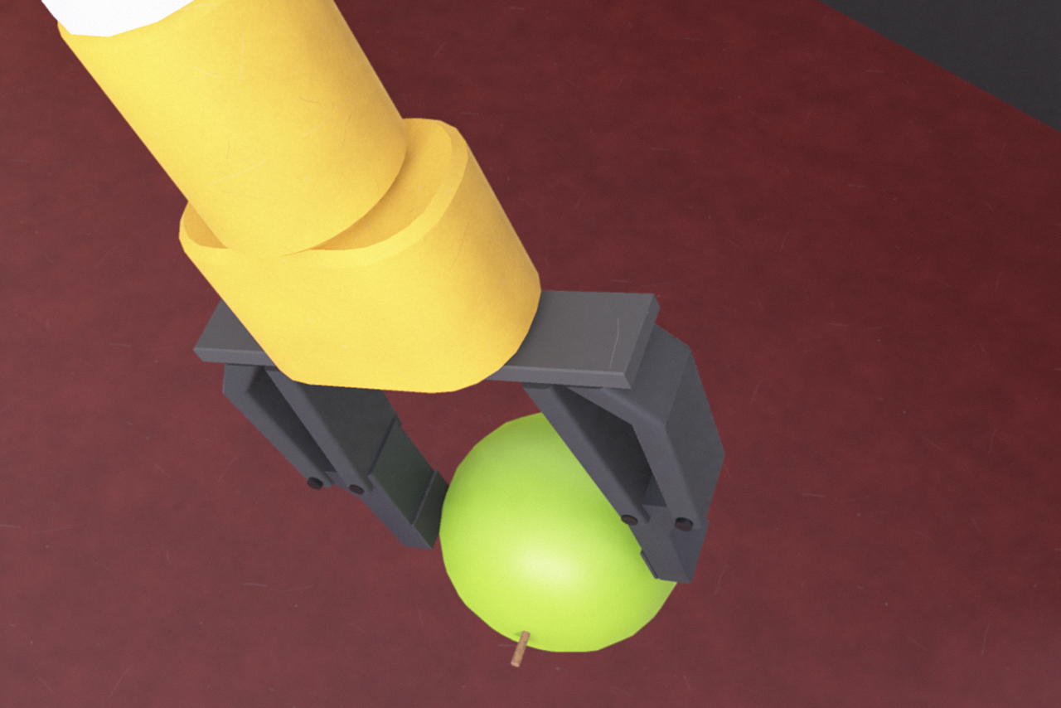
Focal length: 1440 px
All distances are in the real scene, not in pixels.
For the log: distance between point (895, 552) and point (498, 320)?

approximately 4.4 feet

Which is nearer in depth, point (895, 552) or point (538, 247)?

point (895, 552)

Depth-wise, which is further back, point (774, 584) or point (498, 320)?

point (774, 584)

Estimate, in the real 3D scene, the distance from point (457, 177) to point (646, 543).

approximately 0.4 feet

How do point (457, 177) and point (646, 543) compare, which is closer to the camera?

point (457, 177)

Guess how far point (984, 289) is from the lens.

approximately 6.2 feet

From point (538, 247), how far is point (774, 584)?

approximately 1.9 feet

